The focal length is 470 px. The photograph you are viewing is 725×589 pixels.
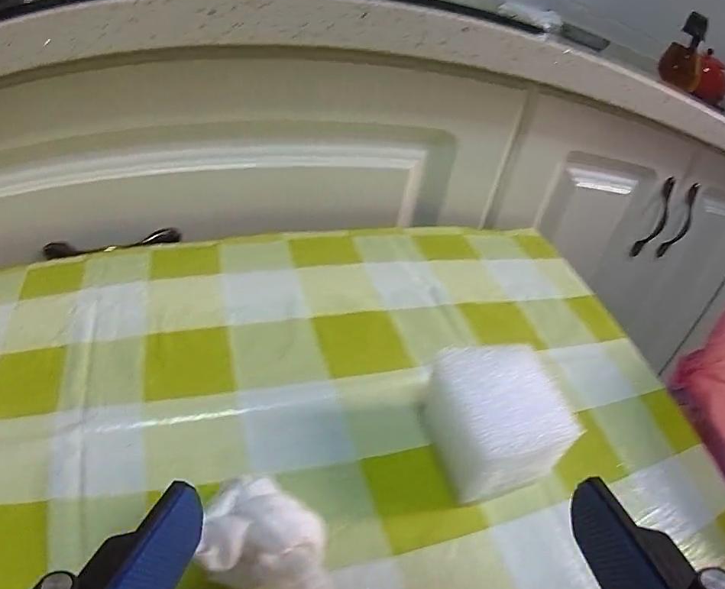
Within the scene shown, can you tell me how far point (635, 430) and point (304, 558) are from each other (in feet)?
0.820

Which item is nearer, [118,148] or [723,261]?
[118,148]

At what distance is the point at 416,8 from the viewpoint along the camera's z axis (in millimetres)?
294

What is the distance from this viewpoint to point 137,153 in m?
0.334

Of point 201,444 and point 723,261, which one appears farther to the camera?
point 723,261

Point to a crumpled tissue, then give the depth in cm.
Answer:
[261,535], 16.2 cm

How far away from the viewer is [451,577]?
0.631 feet

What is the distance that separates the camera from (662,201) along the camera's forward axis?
1.746 ft

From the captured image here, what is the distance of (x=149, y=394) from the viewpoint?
0.251 metres

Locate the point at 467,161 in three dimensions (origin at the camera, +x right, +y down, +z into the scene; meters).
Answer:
(0.096, -0.127, 0.426)

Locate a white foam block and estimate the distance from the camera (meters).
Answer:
(498, 428), 0.207 meters

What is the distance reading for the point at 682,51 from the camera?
709 mm

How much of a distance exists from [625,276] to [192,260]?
0.575 metres

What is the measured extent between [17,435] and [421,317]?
281 millimetres

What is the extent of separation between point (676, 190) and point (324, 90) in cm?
48.4

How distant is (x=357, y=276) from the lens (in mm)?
365

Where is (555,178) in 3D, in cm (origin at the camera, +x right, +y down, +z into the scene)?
(20.4, -13.0, 46.9)

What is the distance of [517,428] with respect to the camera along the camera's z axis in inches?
8.18

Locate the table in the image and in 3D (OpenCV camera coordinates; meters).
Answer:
(9,389), at (-0.224, 0.051, 0.233)

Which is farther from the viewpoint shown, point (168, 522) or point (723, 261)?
point (723, 261)
